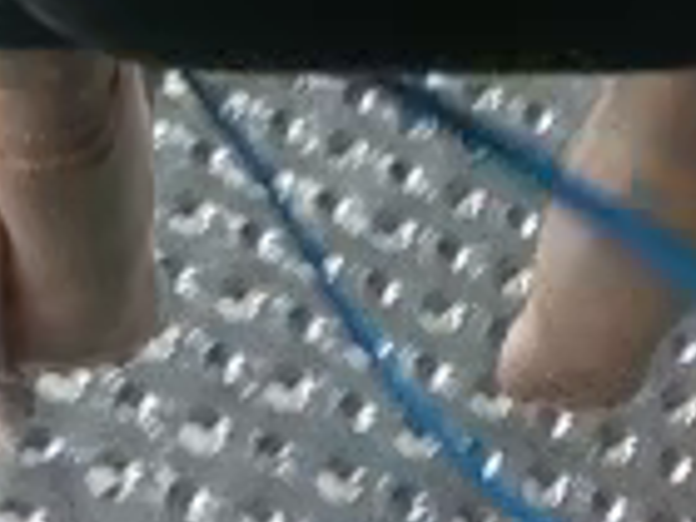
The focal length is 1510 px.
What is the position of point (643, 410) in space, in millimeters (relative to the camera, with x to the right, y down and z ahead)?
(63, 32, 326)

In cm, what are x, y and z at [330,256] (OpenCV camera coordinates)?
(-0.4, -0.1, 31.1)

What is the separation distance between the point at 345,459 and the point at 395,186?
64mm

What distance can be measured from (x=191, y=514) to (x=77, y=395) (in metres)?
0.030

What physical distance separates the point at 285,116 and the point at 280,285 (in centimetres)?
4.0

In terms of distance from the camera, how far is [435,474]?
0.983ft

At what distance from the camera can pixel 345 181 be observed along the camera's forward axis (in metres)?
0.321

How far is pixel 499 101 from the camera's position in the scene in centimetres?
34.7

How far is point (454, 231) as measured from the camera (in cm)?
32.6

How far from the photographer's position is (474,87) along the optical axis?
1.132 ft

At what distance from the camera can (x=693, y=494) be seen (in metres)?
0.321

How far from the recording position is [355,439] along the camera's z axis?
29.6 centimetres

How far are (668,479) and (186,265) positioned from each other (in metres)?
0.111

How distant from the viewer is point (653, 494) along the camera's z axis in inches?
12.51
